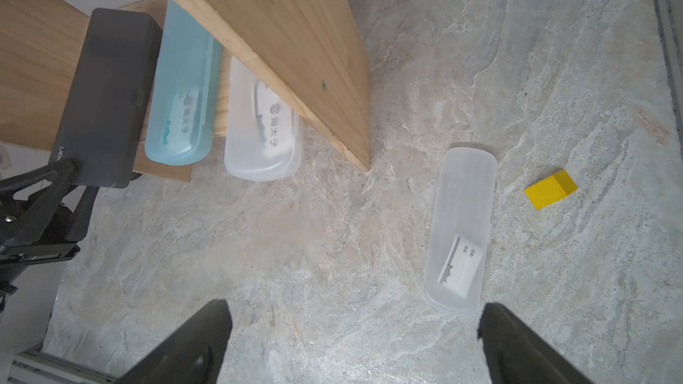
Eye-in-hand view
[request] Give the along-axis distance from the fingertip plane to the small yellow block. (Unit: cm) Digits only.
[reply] 23.3
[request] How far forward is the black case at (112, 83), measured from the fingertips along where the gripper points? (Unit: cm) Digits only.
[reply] 24.7
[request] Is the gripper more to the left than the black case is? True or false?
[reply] false
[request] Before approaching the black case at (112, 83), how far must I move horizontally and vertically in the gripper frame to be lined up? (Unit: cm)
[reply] 28.1 to the left, then 2.8 up
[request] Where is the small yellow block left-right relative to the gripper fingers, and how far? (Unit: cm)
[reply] 26.3 to the right
